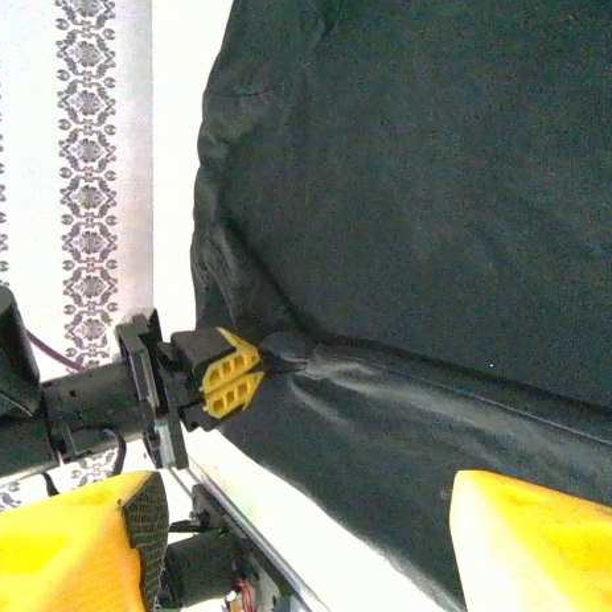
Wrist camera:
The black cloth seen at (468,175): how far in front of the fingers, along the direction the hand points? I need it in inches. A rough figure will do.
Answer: It's 7 in.
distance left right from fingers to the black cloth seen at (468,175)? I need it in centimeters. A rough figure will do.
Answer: Roughly 8 cm right for the black cloth seen at (468,175).
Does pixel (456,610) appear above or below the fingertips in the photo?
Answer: Pixel (456,610) appears below the fingertips in the photo.
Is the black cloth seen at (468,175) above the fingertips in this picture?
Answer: Yes.
